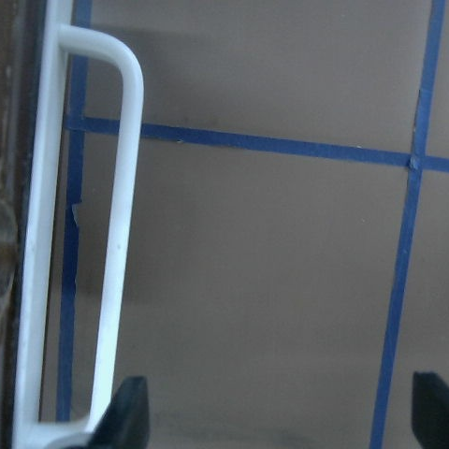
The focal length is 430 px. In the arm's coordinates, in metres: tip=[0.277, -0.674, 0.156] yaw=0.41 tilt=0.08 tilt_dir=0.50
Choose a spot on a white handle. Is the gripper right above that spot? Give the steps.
White handle: at (63, 37)
Going straight down, the gripper lands at: (245, 287)
Error right in the image ≈ -0.073 m
Error up in the image ≈ 0.126 m
Image right, in the arm's axes = (cos(yaw), sin(yaw)) = (cos(0.41), sin(0.41)) = (0.917, 0.399)
Image up, in the arm's axes = (-sin(yaw), cos(yaw)) = (-0.399, 0.917)
Move = error right * image right + error up * image up = -0.073 * (0.917, 0.399) + 0.126 * (-0.399, 0.917) = (-0.117, 0.086) m
New position = tip + move = (0.277, -0.674) + (-0.117, 0.086) = (0.160, -0.588) m
Distance to move = sqrt((-0.117)^2 + 0.086^2) = 0.145 m
Lined up (within 0.02 m)? 0.145 >= 0.02, so no
